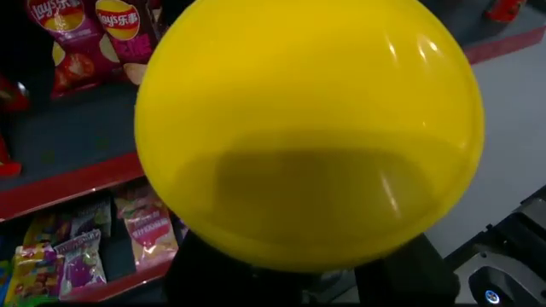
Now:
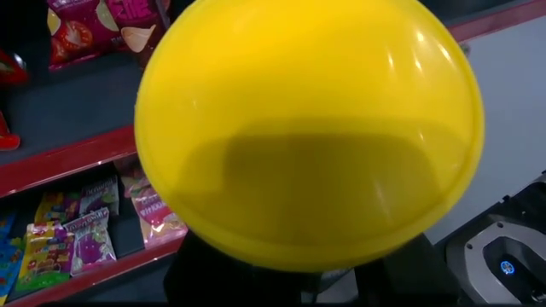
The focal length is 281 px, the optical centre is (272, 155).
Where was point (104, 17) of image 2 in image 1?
[106, 50]
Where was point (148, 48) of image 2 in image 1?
hidden
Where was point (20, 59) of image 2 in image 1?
[23, 87]
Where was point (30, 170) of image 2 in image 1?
[28, 196]
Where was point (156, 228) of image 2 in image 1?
[148, 250]
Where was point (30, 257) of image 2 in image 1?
[17, 280]
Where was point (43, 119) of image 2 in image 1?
[43, 146]
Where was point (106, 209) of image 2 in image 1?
[98, 231]
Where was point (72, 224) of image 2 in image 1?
[62, 246]
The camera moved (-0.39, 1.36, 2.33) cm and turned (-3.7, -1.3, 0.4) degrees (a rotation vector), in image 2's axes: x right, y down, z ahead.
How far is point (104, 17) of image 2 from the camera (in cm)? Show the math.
Match in image 1: (106, 50)
Lens distortion: small
Corrected for the turn = (106, 50) rotated by (3.7, 1.3, -0.4) degrees = (109, 32)
Disparity in y = 32 - 17 = 15 px
Pixels from centre = 32 - 155 = -123 px
Depth = (focal length × move down - pixels from centre × move ahead) / disparity = (281 × 1.36 - (-123) × 2.33) / 15 = (382.16 - (-286.59)) / 15 = 668.75 / 15 = 44.6 cm
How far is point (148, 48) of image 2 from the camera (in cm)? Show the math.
Match in image 1: hidden, so can't triangulate
Estimated depth ≈ 37.6 cm
